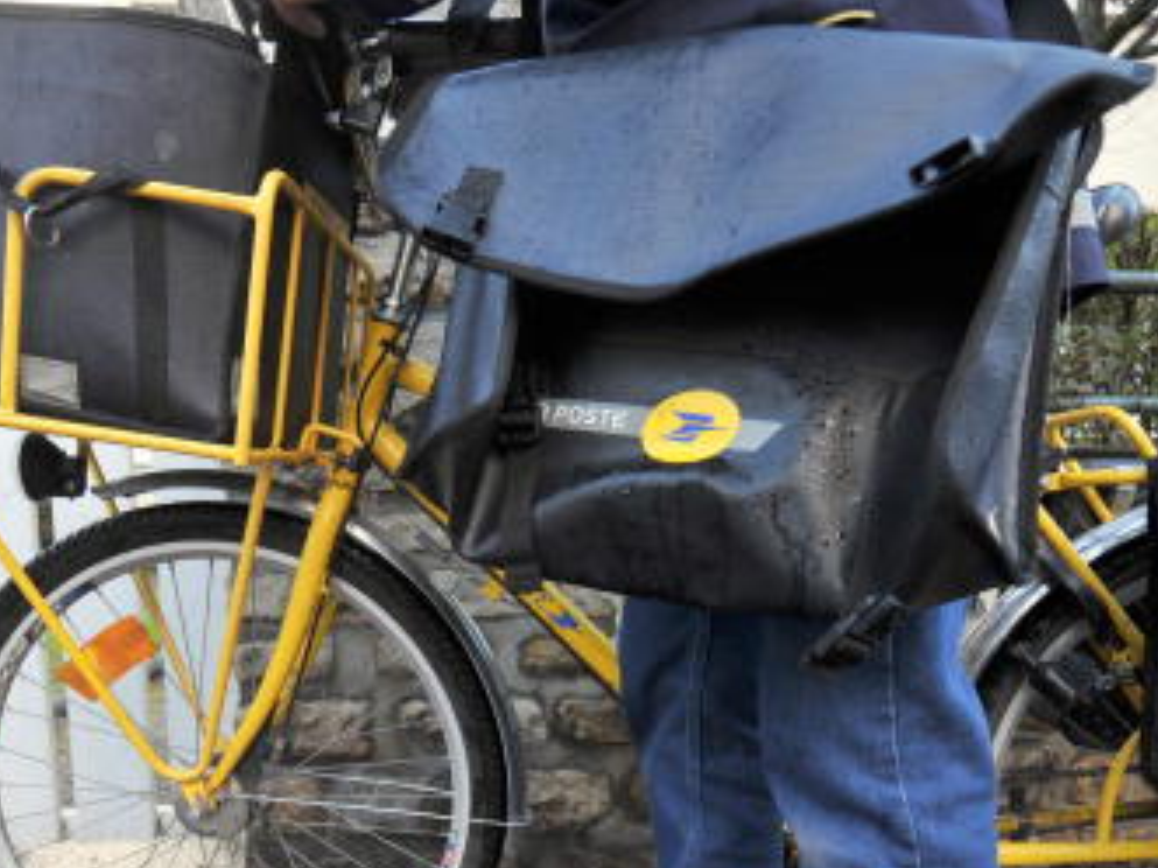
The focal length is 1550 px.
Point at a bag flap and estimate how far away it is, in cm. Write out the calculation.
Pixel: (718, 148)
Edge pixels: (383, 197), (1145, 78)
Apparent size = √((1145 − 383)² + (197 − 78)²) = 771 px
Actual size ≈ 55.6 cm
Depth = focal length × actual size / apparent size = 1550 × 55.6 / 771 = 111.8 cm
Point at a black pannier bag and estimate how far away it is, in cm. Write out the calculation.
Pixel: (753, 309)
Edge pixels: (439, 379), (1061, 246)
Apparent size = √((1061 − 439)² + (379 − 246)²) = 636 px
Actual size ≈ 47.0 cm
Depth = focal length × actual size / apparent size = 1550 × 47.0 / 636 = 114.5 cm
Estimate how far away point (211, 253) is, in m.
1.354
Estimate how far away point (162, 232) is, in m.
1.353
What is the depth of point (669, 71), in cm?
115.5
